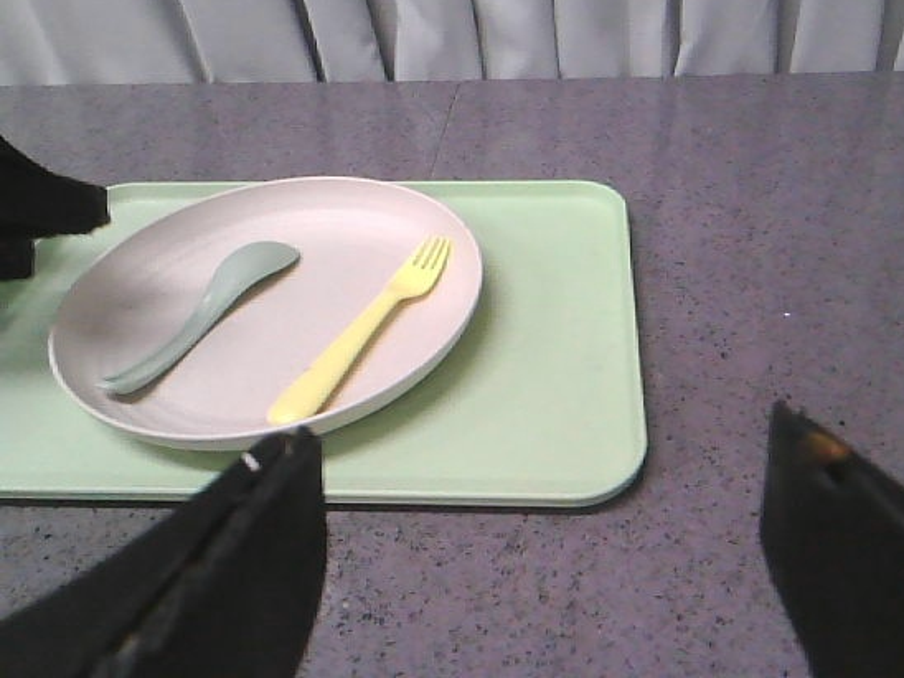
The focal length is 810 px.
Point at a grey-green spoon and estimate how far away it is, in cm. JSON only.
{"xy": [251, 264], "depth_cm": 47.6}
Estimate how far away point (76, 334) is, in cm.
42.5
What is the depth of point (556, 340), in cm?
43.5
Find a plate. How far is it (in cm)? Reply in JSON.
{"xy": [353, 228], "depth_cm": 51.7}
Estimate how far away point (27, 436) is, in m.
0.397
